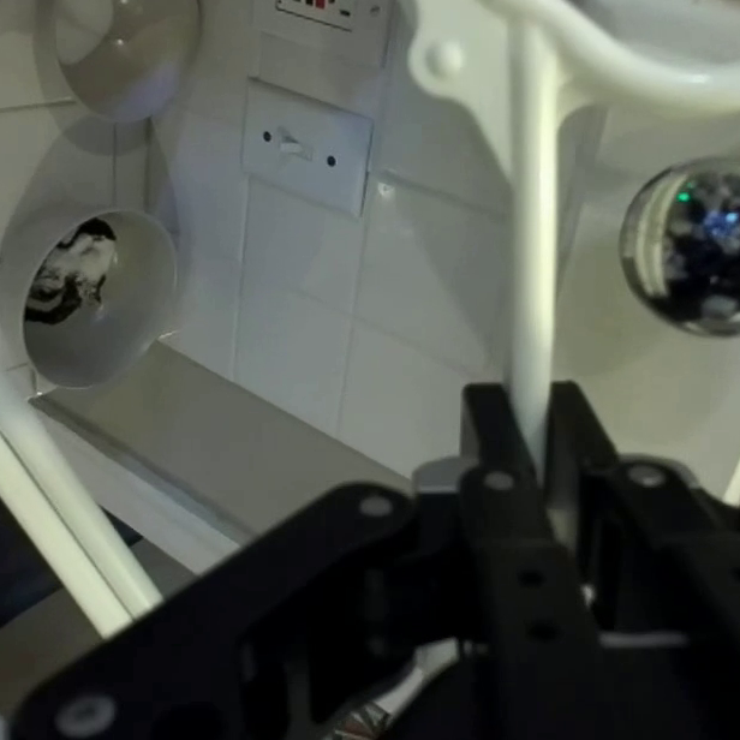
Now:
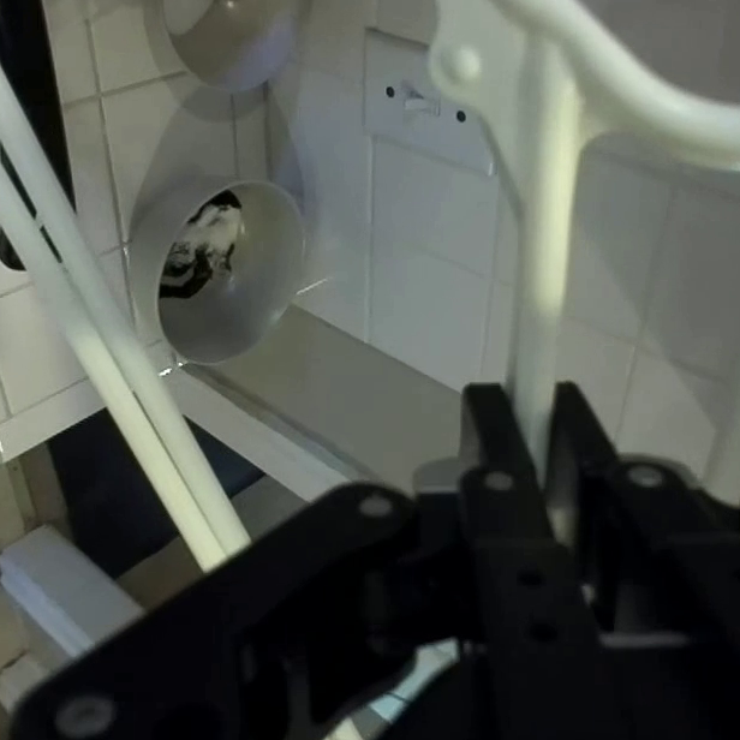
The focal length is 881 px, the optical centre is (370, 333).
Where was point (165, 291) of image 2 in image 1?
[30, 314]
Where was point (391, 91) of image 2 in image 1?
[267, 136]
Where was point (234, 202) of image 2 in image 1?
[109, 233]
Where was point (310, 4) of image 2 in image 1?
[197, 51]
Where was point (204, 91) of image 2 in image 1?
[88, 122]
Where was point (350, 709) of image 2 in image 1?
on the gripper
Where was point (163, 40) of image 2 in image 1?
[52, 67]
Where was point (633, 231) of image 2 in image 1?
[481, 272]
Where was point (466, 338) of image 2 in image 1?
[327, 375]
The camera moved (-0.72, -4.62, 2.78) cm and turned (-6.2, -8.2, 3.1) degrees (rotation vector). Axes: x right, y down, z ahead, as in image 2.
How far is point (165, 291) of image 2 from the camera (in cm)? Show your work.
Same point in image 1: (30, 314)
Lens distortion: small
With the camera's turn undone = (30, 314) rotated by (6.2, 8.2, -3.1) degrees = (163, 235)
Shift in y = 235 − 291 = -56 px
Pixels from centre = 235 − 333 = -98 px
Depth = (focal length × move down − pixels from centre × move ahead) ÷ shift = (881 × (-4.62) − (-98) × 2.78) ÷ (-56) = (-4070.22 − (-272.44)) ÷ (-56) = -3797.78 ÷ (-56) = 67.8 cm
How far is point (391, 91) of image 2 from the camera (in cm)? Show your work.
Same point in image 1: (267, 136)
Lens distortion: small
With the camera's turn undone = (267, 136) rotated by (6.2, 8.2, -3.1) degrees = (379, 37)
Shift in y = 37 − 91 = -54 px
Pixels from centre = 37 − 333 = -296 px
Depth = (focal length × move down − pixels from centre × move ahead) ÷ shift = (881 × (-4.62) − (-296) × 2.78) ÷ (-54) = (-4070.22 − (-822.88)) ÷ (-54) = -3247.34 ÷ (-54) = 60.1 cm
